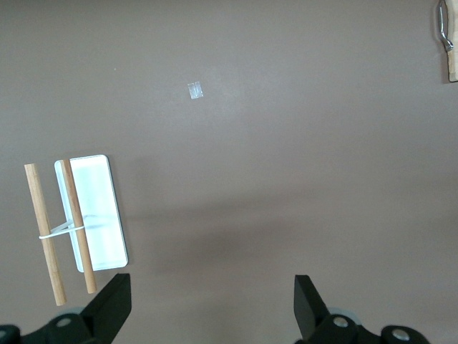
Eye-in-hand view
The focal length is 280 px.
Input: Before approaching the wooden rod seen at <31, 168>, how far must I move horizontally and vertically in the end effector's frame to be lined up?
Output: 0.305 metres left, then 0.048 metres up
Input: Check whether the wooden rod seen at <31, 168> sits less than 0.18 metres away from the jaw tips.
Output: no
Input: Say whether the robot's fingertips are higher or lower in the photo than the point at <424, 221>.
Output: lower
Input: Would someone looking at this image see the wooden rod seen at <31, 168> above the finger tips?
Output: yes
